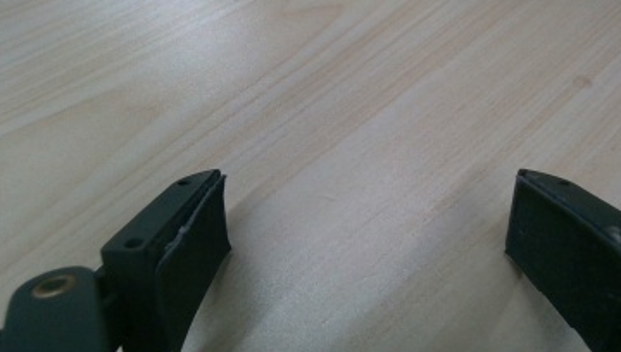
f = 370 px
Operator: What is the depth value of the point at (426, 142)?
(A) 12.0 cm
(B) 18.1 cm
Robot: A
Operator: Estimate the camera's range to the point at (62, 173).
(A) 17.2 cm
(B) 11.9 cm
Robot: B
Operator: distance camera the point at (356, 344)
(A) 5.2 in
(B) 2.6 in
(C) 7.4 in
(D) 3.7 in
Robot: D
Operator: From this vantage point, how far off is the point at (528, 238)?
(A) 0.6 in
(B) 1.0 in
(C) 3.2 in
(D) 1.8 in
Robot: C
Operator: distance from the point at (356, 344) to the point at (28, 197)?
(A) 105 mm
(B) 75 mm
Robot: A
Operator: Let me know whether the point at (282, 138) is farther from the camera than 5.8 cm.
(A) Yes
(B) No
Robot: A
